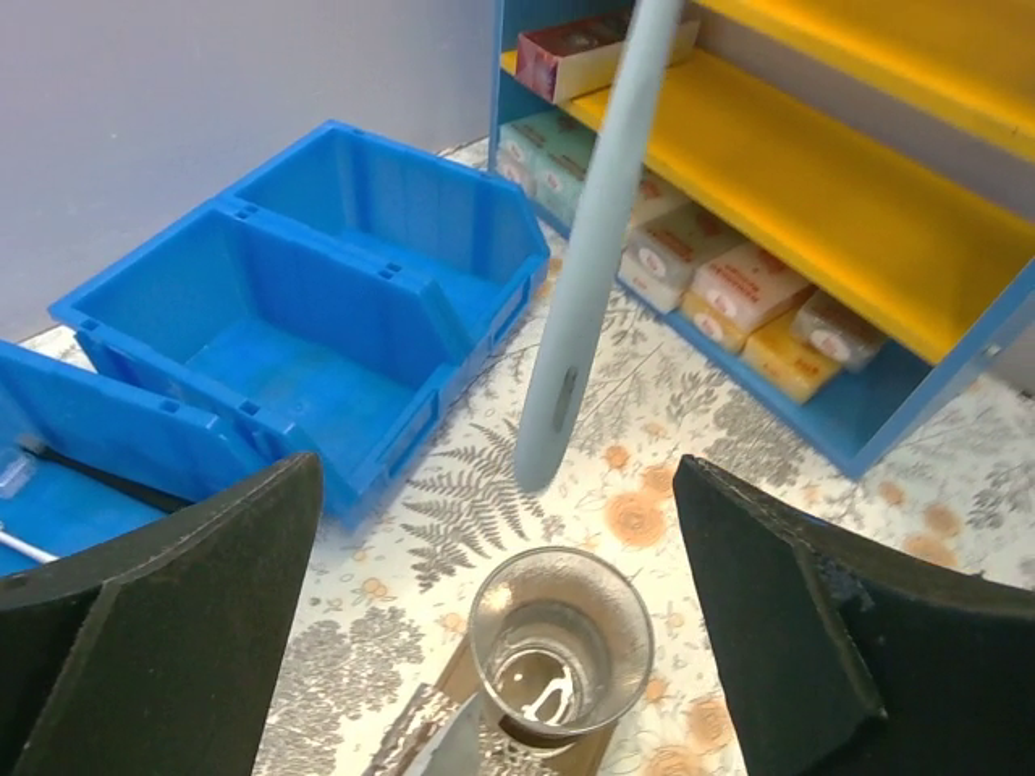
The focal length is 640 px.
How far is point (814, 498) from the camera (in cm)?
49.4
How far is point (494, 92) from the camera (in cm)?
66.8
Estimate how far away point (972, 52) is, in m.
0.368
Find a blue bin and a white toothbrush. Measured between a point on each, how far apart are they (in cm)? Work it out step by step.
Blue bin: at (325, 306), depth ≈ 51.2 cm
White toothbrush: at (579, 295), depth ≈ 13.4 cm
Difference across the image ≈ 16.8 cm
Depth difference = 51.2 − 13.4 = 37.8 cm
Straight-line distance = √(difference across the image² + depth difference²) = √(16.8² + 37.8²) = 41.4 cm
